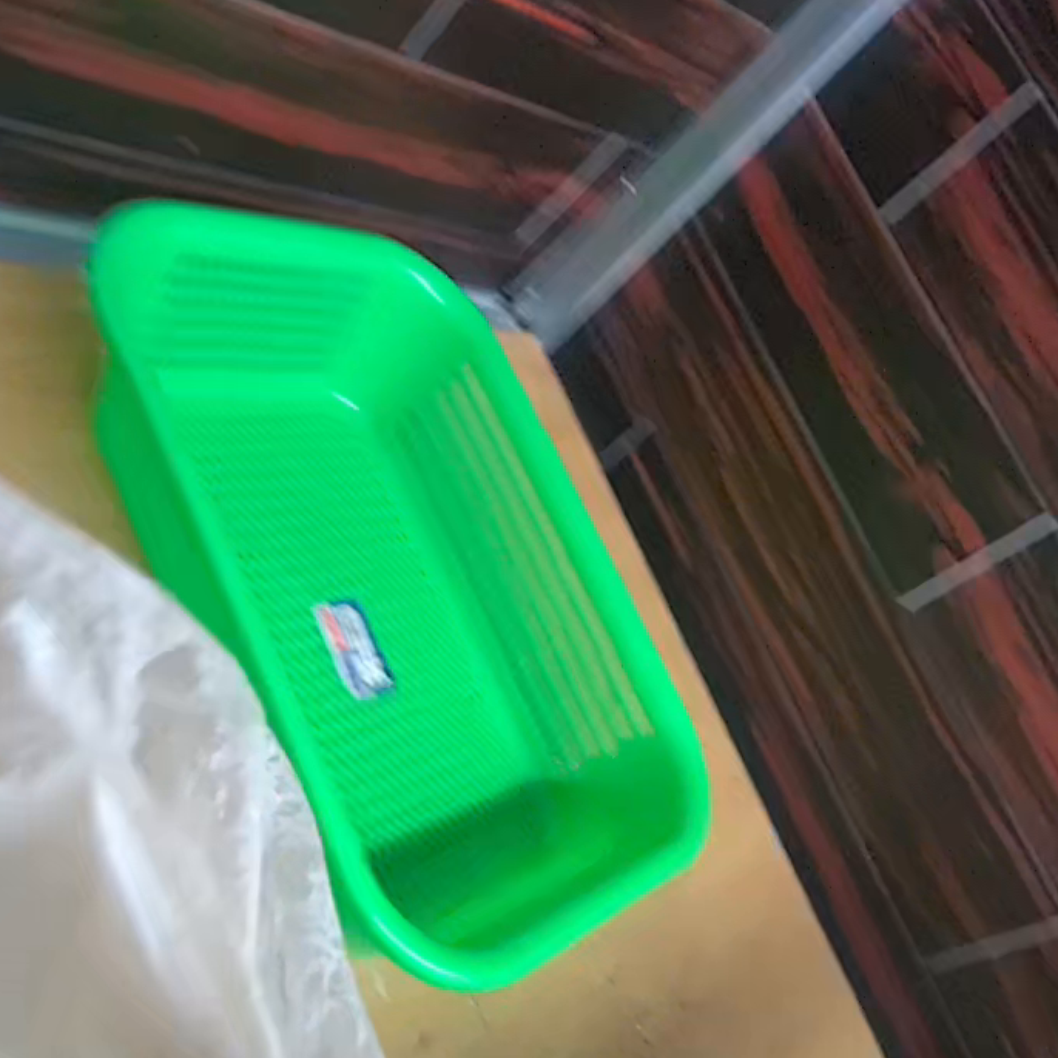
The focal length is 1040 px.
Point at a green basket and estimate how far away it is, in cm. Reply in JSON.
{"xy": [353, 506], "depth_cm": 63.8}
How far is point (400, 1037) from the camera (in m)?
0.50
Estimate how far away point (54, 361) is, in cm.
53.9
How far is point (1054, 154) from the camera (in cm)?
64.2
